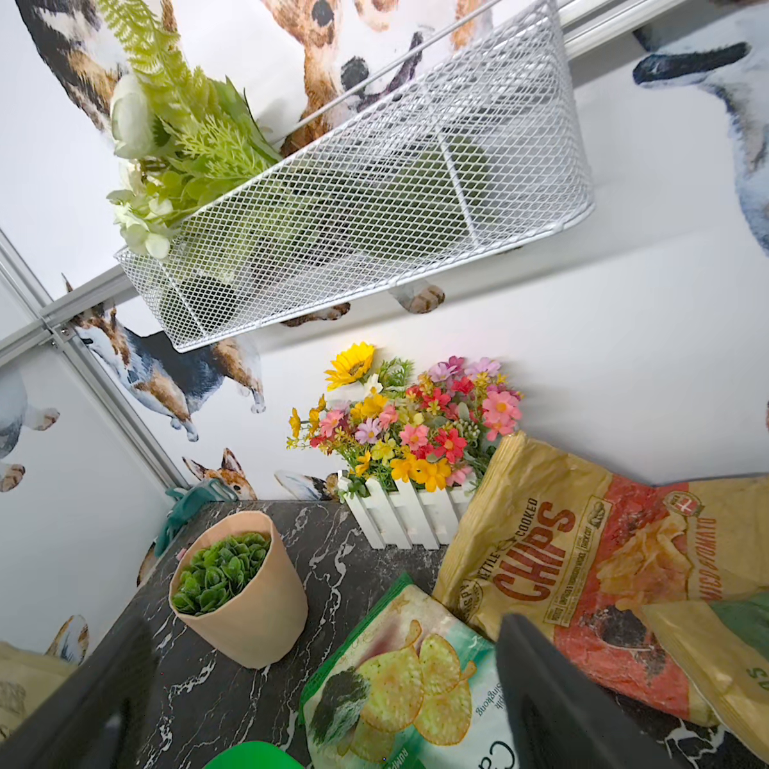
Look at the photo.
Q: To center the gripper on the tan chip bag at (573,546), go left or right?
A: right
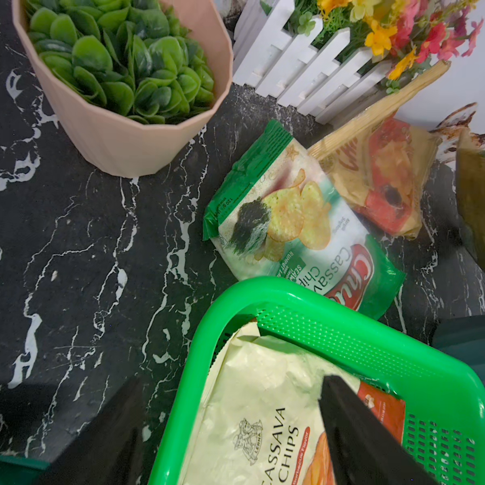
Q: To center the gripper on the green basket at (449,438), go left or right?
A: right
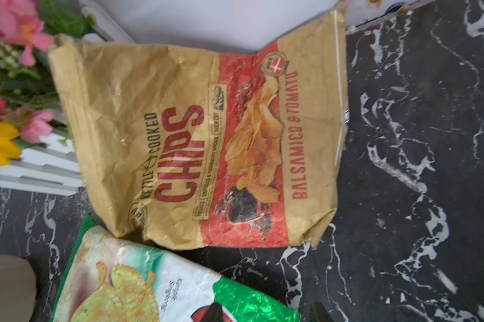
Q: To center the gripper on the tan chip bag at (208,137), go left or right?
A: left
